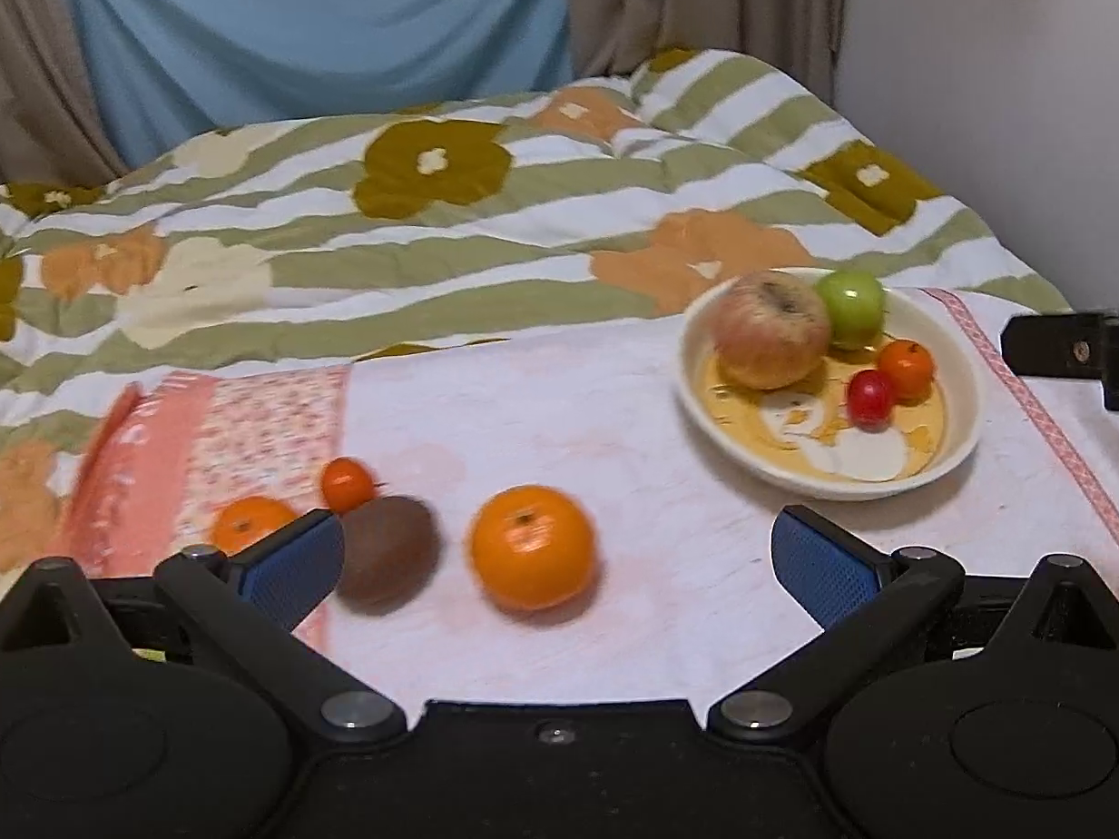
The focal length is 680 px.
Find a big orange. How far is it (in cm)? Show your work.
Pixel: (535, 547)
Endpoints: (469, 565), (595, 532)
Span in the image = √((595 − 469)² + (565 − 532)²) = 130 px
Physical span ≈ 6.0 cm
Depth = focal length × physical span ÷ span in the image = 680 × 6.0 ÷ 130 = 31.4 cm
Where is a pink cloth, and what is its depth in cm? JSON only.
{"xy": [622, 419], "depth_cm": 40.9}
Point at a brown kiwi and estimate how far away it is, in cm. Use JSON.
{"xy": [388, 552], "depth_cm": 31.0}
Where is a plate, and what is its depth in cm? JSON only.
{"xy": [963, 398], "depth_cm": 36.9}
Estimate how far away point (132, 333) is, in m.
0.81
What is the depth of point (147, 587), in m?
0.09
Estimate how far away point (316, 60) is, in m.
1.38
